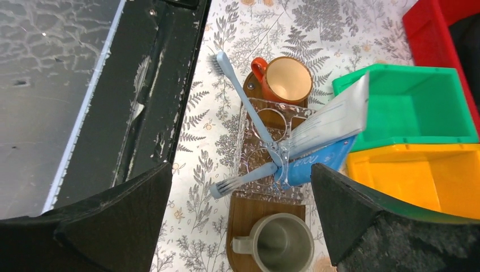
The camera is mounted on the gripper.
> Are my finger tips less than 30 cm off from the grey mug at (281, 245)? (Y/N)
Y
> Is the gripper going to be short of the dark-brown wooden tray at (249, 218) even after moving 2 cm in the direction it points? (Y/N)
Y
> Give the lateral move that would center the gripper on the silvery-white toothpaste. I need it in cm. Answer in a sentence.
I need to move sideways to line up with the silvery-white toothpaste, and the move is 8.0 cm right.
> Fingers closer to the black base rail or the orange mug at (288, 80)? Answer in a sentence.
Considering the orange mug at (288, 80) and the black base rail, the one nearest the gripper tips turns out to be the orange mug.
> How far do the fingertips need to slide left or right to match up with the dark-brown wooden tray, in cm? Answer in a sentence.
The TCP must translate sideways to align with the dark-brown wooden tray, by 1.0 cm right.
